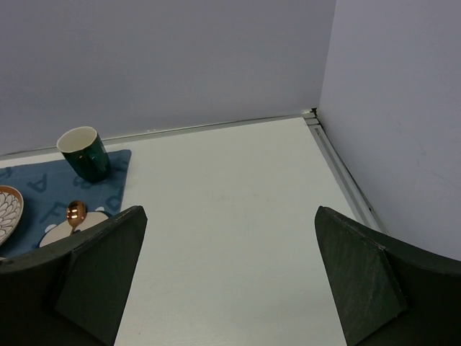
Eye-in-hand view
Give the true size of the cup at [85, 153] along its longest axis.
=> I'd guess 12.7 cm.
